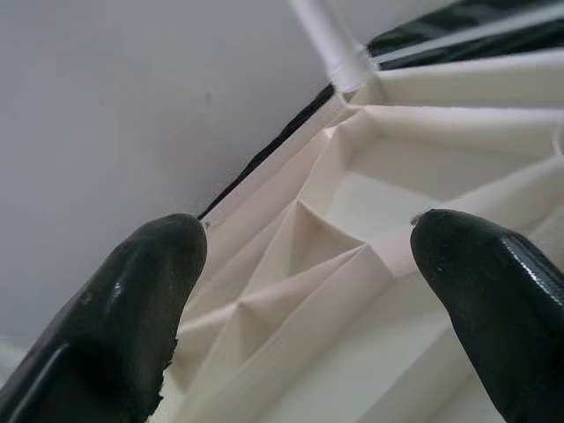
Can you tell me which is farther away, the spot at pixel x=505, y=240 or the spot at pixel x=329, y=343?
Ranking the spot at pixel x=505, y=240 and the spot at pixel x=329, y=343 by depth, the farther comes out as the spot at pixel x=329, y=343.

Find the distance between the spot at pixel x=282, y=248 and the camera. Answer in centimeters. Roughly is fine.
The camera sees the spot at pixel x=282, y=248 at a depth of 25 centimeters.

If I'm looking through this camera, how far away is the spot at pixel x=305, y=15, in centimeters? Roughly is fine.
From the lens, the spot at pixel x=305, y=15 is about 35 centimeters away.

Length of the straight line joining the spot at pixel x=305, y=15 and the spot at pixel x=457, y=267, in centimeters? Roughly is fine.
The spot at pixel x=305, y=15 and the spot at pixel x=457, y=267 sit about 34 centimeters from each other.

